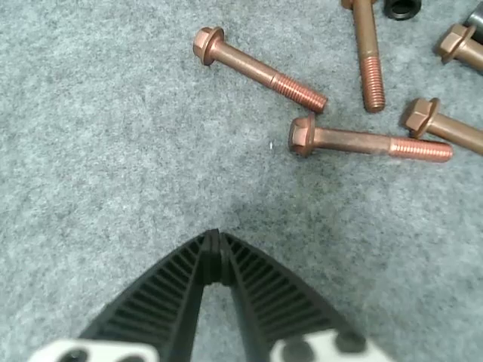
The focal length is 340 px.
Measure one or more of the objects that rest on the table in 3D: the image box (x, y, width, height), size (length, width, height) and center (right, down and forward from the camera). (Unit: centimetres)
1. copper flange bolt: [289, 114, 164, 48]; [7.5, 1.7, 1.7]; [6.0, -1.6, 16.0] cm
2. copper flange bolt: [193, 27, 134, 86]; [7.3, 1.7, 1.7]; [1.0, -5.6, 17.6] cm

